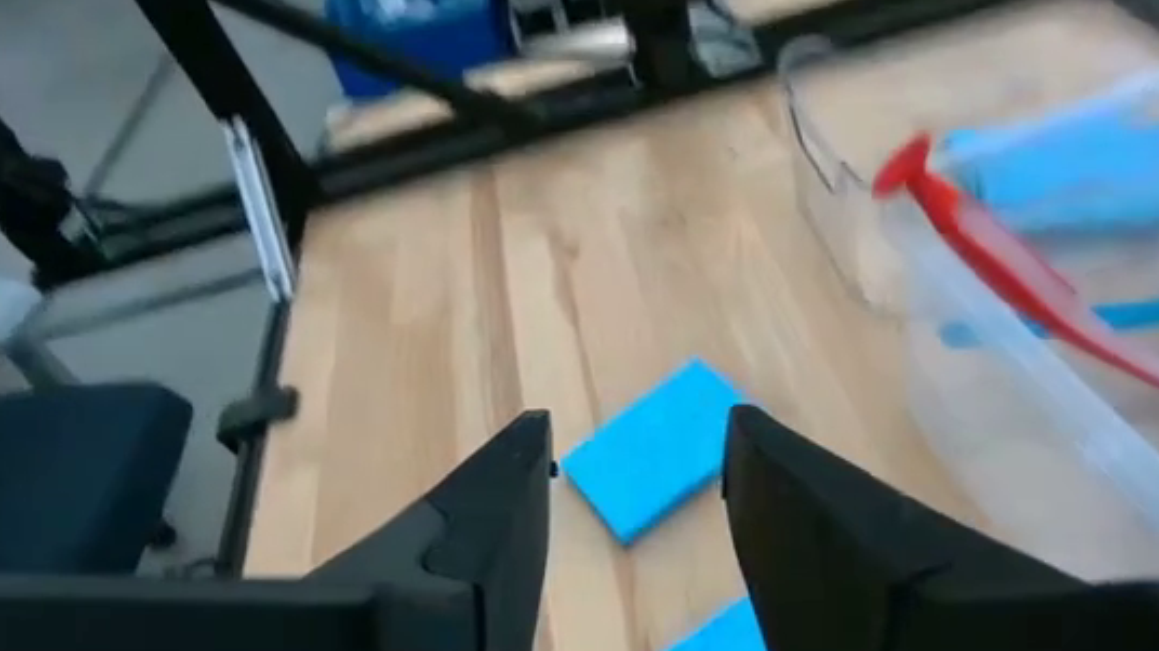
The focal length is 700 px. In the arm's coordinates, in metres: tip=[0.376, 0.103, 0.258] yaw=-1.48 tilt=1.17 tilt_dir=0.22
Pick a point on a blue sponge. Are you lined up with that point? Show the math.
Blue sponge: pixel (649, 459)
Where the gripper would land if it went straight down: below the image
Gap right in the image ≈ -0.032 m
Gap up in the image ≈ 0.154 m
Image right, in the arm's axes = (cos(yaw), sin(yaw)) = (cos(-1.48), sin(-1.48)) = (0.091, -0.996)
Image up, in the arm's axes = (-sin(yaw), cos(yaw)) = (0.996, 0.091)
Move = gap right * image right + gap up * image up = -0.032 * (0.091, -0.996) + 0.154 * (0.996, 0.091) = (0.150, 0.046) m
Goal = tip + move = (0.376, 0.103) + (0.150, 0.046) = (0.526, 0.149) m
Distance to move = sqrt(0.150^2 + 0.046^2) = 0.157 m
Lined up (within 0.02 m)? 0.157 >= 0.02, so no
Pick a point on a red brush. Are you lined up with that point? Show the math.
Red brush: pixel (995, 254)
Where the gripper would land if it went straight down: below the image
Gap right in the image ≈ 0.128 m
Gap up in the image ≈ 0.145 m
Image right, in the arm's axes = (cos(yaw), sin(yaw)) = (cos(-1.48), sin(-1.48)) = (0.091, -0.996)
Image up, in the arm's axes = (-sin(yaw), cos(yaw)) = (0.996, 0.091)
Move = gap right * image right + gap up * image up = 0.128 * (0.091, -0.996) + 0.145 * (0.996, 0.091) = (0.156, -0.114) m
Goal = tip + move = (0.376, 0.103) + (0.156, -0.114) = (0.532, -0.011) m
Distance to move = sqrt(0.156^2 + (-0.114)^2) = 0.193 m
Lined up (within 0.02 m)? 0.193 >= 0.02, so no
